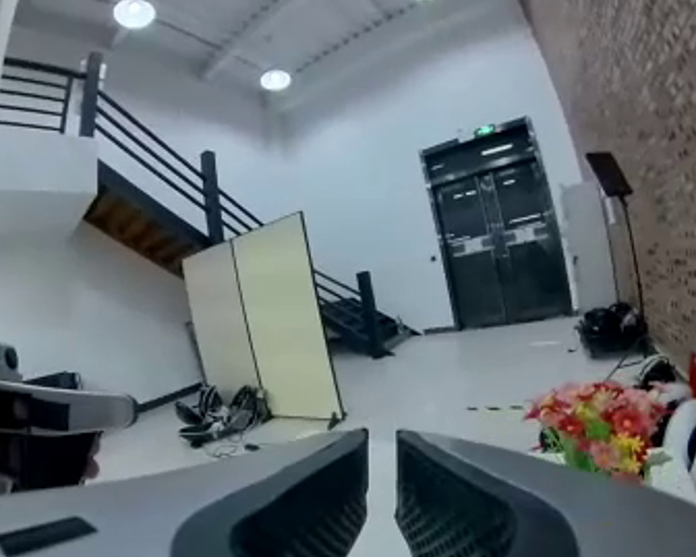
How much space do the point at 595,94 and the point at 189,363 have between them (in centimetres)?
613.5

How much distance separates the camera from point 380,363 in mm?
4277

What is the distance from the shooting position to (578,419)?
279 millimetres

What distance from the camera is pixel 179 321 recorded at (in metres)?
4.563

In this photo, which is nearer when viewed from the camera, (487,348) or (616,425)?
(616,425)

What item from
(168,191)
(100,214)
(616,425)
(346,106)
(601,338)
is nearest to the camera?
(616,425)

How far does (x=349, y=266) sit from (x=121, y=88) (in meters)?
5.096

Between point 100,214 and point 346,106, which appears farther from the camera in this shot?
point 346,106

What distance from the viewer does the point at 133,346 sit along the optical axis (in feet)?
12.776

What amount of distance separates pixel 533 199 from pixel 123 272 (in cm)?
626.2

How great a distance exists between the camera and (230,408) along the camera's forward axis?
2862 mm

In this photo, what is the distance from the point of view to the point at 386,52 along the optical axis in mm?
5329

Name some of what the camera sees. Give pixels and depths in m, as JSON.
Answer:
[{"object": "thin slit", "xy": [382, 440], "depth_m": 2.072}]

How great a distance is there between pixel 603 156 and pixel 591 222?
1.687m

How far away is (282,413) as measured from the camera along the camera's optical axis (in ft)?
9.432

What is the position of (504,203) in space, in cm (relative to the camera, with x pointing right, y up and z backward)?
(254.7, 124.0, -465.0)

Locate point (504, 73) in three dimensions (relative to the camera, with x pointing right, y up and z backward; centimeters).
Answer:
(256.7, 349.7, -431.1)

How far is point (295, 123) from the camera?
6594 mm
